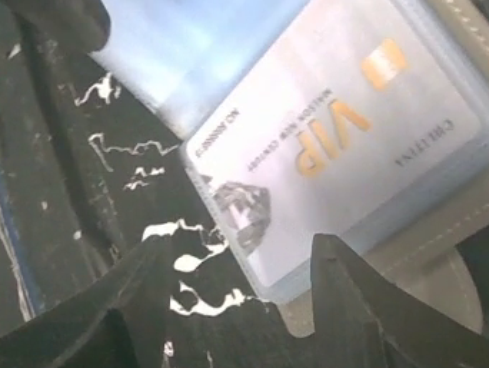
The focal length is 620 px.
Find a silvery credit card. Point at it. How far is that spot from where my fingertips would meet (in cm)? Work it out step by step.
Where the fingertips would meet: pixel (240, 246), depth ≈ 14.9 cm
Silvery credit card: pixel (346, 116), depth ≈ 16.1 cm
Forward = object depth - fingertip depth = 16.1 - 14.9 = 1.2 cm
Right of the fingertips ≈ 2.7 cm
Down from the fingertips ≈ -3.2 cm
Straight-line distance = sqrt(forward^2 + right^2 + down^2) = sqrt(1.2^2 + 2.7^2 + (-3.2)^2) = 4.4 cm
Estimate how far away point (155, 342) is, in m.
0.119
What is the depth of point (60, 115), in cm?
28.6
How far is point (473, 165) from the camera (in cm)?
14.5
